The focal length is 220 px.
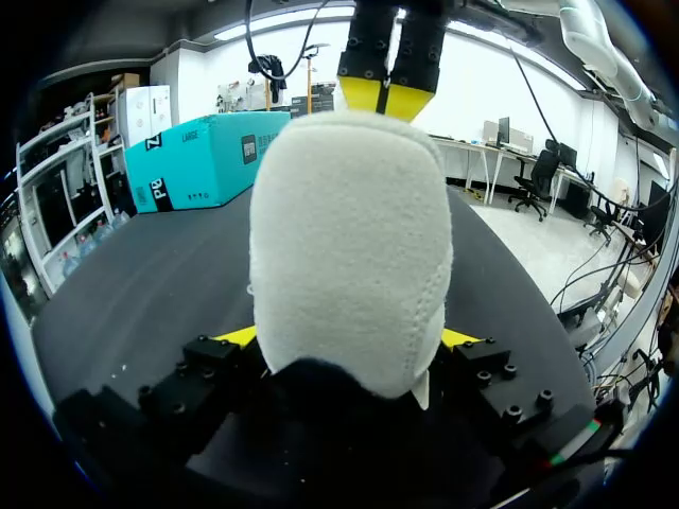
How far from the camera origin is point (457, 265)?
0.639ft

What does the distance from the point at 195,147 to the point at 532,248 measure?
7.830ft

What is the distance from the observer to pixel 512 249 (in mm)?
1561

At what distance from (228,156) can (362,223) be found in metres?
0.38

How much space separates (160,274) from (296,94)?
2906 millimetres

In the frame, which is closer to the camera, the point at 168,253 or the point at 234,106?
the point at 168,253

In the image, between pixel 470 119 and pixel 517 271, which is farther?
pixel 470 119

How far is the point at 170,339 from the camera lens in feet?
0.38

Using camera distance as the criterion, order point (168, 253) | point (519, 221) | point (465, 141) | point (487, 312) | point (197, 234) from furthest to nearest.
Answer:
point (465, 141), point (519, 221), point (197, 234), point (168, 253), point (487, 312)

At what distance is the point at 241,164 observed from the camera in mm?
370

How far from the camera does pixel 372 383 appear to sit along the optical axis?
60 mm

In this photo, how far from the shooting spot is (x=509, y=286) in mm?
165

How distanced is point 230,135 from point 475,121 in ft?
10.95

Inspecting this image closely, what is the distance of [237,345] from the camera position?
0.07 m

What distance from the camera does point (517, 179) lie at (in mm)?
2345

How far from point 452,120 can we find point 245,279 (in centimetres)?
329.0

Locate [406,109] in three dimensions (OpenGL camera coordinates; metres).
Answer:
(0.026, 0.060, -0.082)

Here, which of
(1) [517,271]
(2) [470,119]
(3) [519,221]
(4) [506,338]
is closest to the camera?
(4) [506,338]

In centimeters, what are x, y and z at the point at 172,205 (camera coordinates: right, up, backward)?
(-33.7, 8.1, -32.8)

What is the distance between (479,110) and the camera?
2.33m

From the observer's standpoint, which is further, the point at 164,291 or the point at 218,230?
the point at 218,230

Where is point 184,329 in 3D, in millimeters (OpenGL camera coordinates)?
(-122, -62, -126)

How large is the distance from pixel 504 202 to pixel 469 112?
1.37 meters
